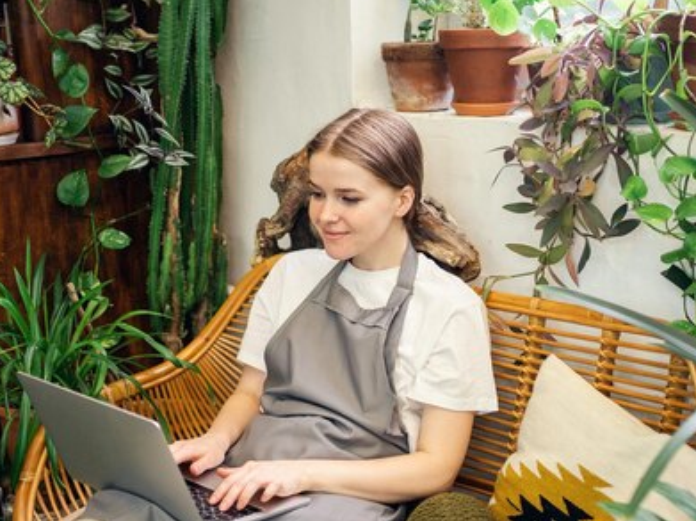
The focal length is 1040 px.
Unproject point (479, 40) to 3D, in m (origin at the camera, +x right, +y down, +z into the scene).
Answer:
(0.28, -0.46, 2.18)

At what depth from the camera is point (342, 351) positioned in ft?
6.41

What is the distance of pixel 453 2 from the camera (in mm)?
2321

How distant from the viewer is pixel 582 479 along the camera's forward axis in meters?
1.63

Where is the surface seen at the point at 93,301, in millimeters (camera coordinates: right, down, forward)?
(-570, 92, 2369)

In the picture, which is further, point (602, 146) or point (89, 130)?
point (89, 130)

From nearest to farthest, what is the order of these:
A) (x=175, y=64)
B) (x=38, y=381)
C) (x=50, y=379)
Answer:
(x=38, y=381), (x=50, y=379), (x=175, y=64)

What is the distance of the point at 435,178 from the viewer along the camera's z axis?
2.29 m

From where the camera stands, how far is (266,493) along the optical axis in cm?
171

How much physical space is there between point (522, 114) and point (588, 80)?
33 centimetres

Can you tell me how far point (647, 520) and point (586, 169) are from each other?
31.4 inches

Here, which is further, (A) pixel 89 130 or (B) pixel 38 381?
(A) pixel 89 130

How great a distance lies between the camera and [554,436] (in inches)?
68.6

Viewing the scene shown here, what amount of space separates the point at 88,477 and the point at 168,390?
430 millimetres

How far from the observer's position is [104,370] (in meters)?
2.13

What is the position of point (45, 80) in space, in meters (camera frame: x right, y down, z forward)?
(-0.72, -0.43, 2.52)

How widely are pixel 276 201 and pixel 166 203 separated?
271 millimetres

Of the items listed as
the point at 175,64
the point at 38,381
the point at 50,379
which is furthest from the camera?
the point at 175,64

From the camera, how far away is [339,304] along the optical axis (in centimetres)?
199

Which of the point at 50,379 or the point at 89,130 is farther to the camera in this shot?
the point at 89,130

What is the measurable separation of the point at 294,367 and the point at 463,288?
350mm

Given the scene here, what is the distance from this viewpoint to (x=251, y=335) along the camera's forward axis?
210cm

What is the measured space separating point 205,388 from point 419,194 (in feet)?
2.19
